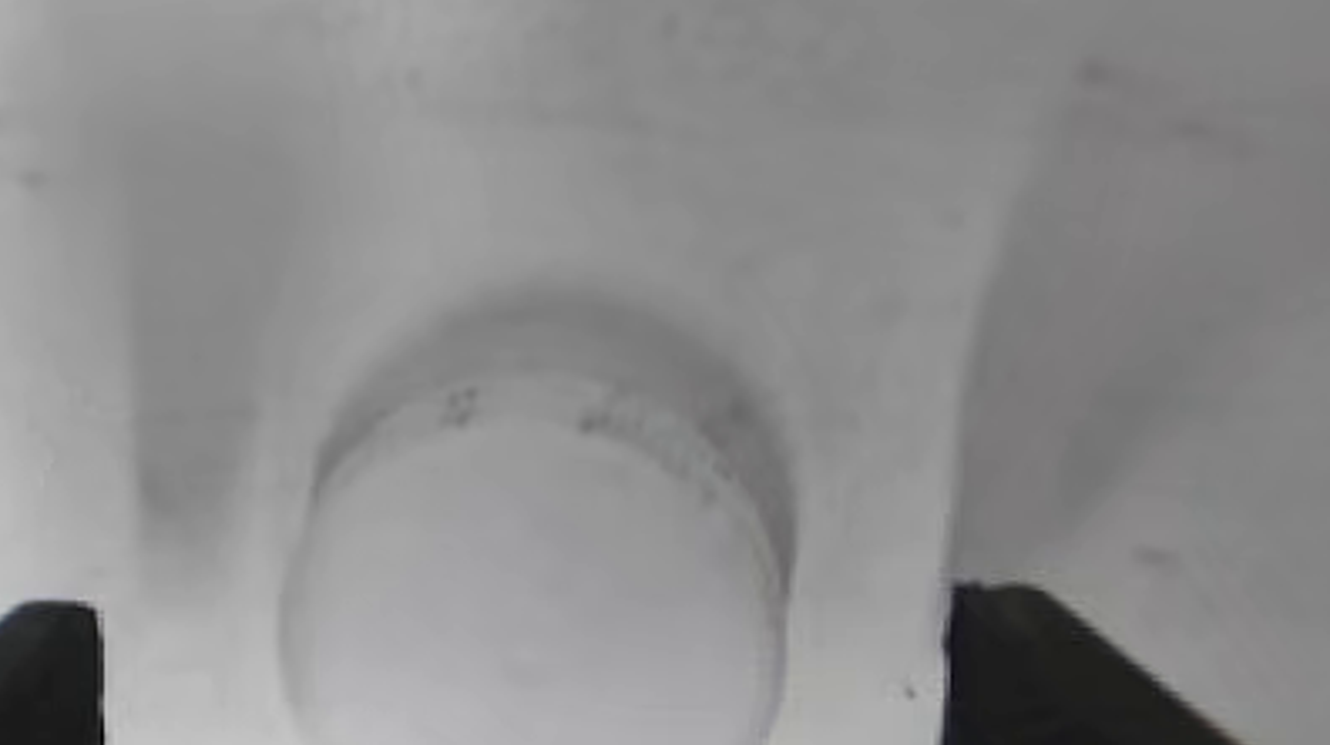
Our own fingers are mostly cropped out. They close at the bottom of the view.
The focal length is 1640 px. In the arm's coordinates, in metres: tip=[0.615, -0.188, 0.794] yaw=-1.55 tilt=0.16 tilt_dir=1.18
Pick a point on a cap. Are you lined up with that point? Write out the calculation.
Cap: at (535, 612)
Going straight down, the gripper lands at: (538, 666)
Gap right in the image ≈ -0.001 m
Gap up in the image ≈ 0.004 m
Image right, in the arm's axes = (cos(yaw), sin(yaw)) = (cos(-1.55), sin(-1.55)) = (0.021, -1.000)
Image up, in the arm's axes = (-sin(yaw), cos(yaw)) = (1.000, 0.021)
Move = gap right × image right + gap up × image up = -0.001 × (0.021, -1.000) + 0.004 × (1.000, 0.021) = (0.004, 0.001) m
New position = tip + move = (0.615, -0.188) + (0.004, 0.001) = (0.619, -0.187) m
Distance to move = √(0.004² + 0.001²) = 0.004 m
Lined up (within 0.02 m)? 0.004 < 0.02, so yes
